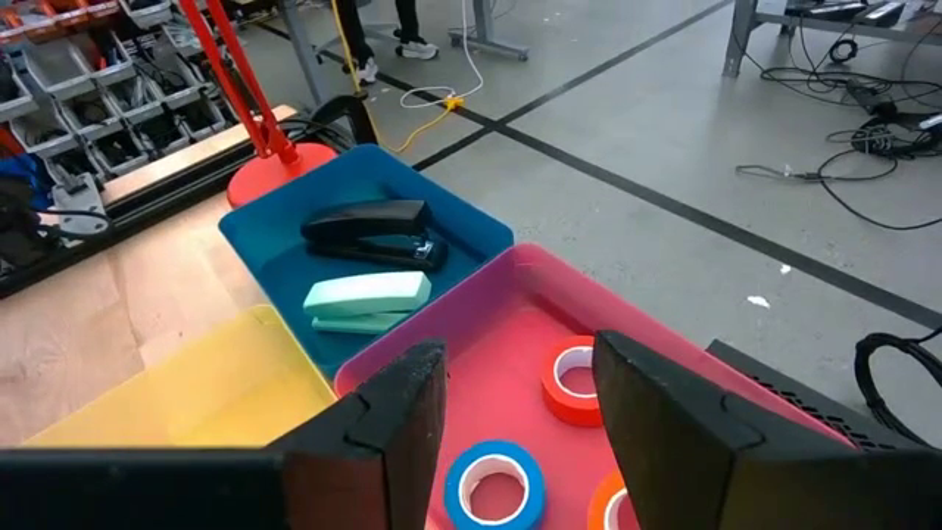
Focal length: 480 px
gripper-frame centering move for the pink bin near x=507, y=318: 1.8 centimetres right and 12.7 centimetres down.
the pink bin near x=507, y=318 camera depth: 40.8 centimetres.
